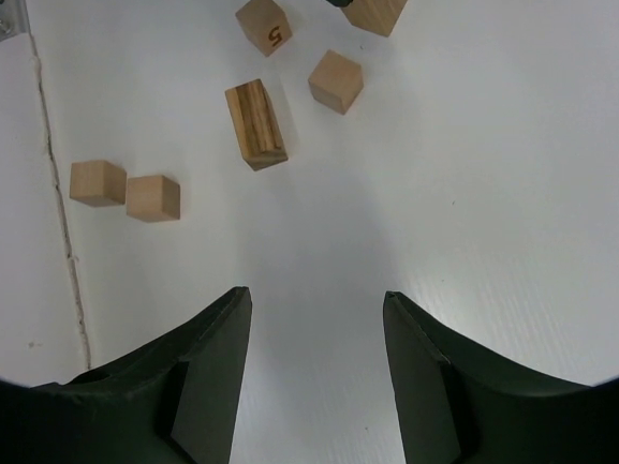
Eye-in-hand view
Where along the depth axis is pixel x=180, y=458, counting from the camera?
Looks like 3.1in.
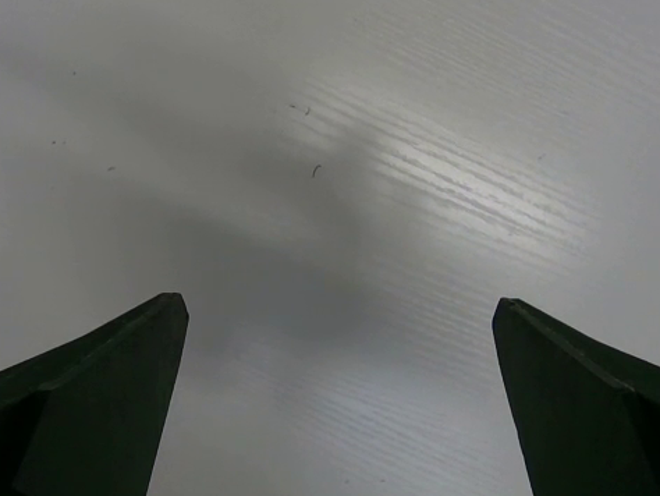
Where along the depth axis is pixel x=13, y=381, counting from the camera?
Looks like 3.5in.
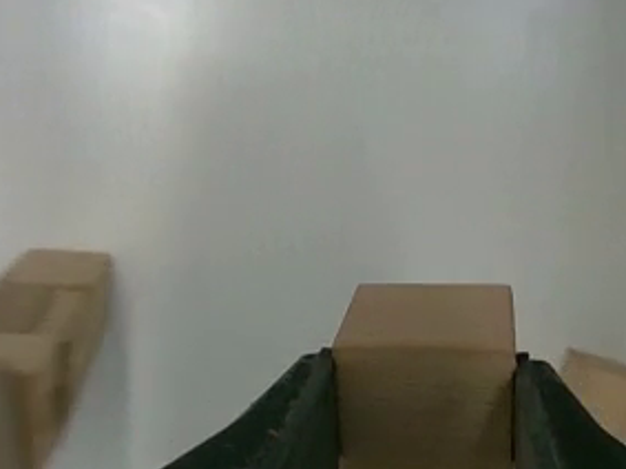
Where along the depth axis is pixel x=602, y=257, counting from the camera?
Looks like 14.7in.
